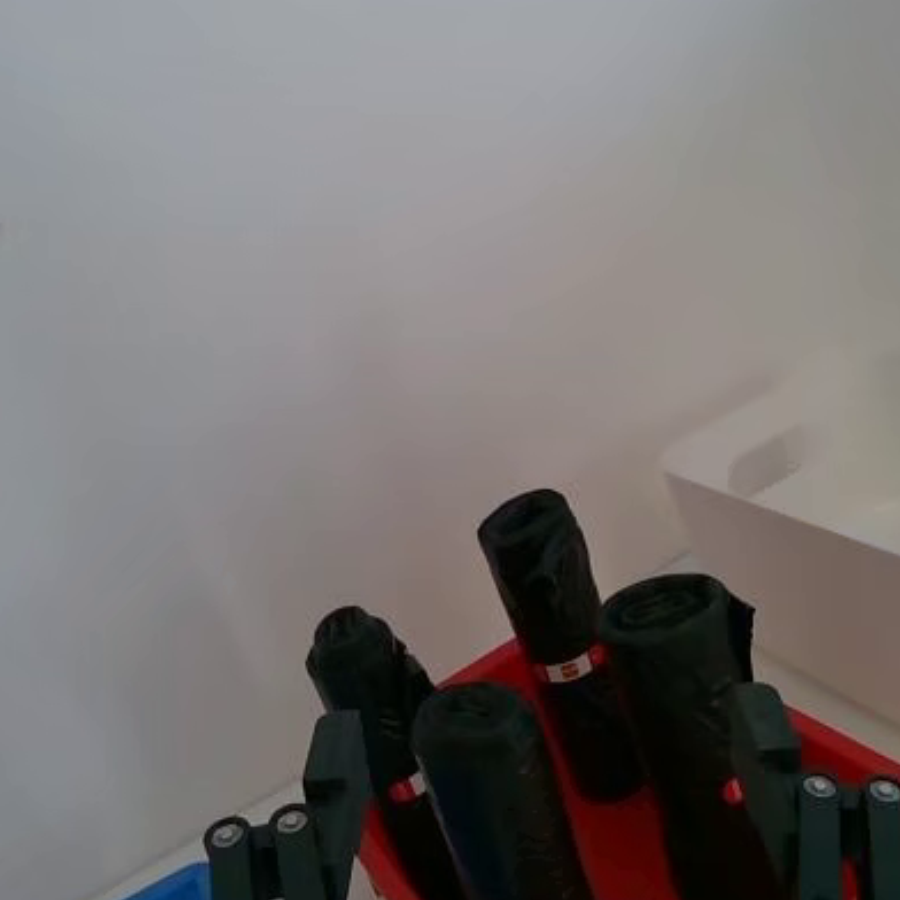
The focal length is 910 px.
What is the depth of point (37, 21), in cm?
41.7
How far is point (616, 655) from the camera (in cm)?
31.2
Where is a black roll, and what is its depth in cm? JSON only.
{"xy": [536, 547], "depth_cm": 39.4}
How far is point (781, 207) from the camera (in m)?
0.650
